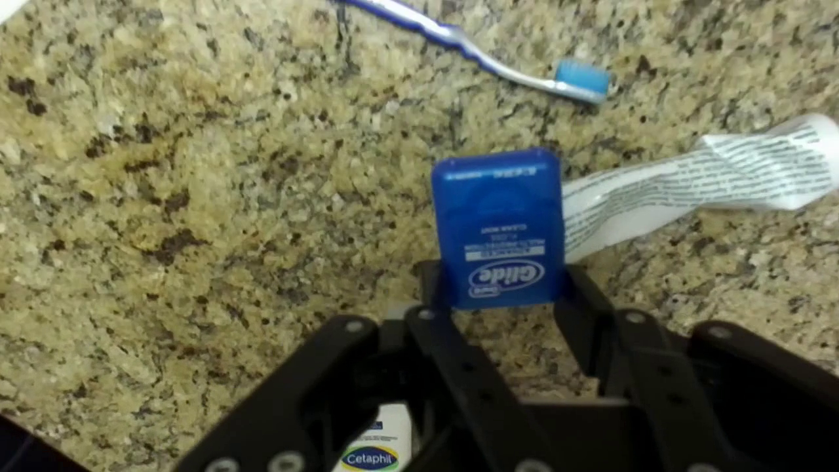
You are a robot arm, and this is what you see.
Distance (the small blue container seen at [496, 189], the toothpaste tube seen at [767, 171]): 5.4 inches
breadth of the small blue container seen at [496, 189]: 1.6 inches
depth to the toothpaste tube seen at [767, 171]: 8.1 inches
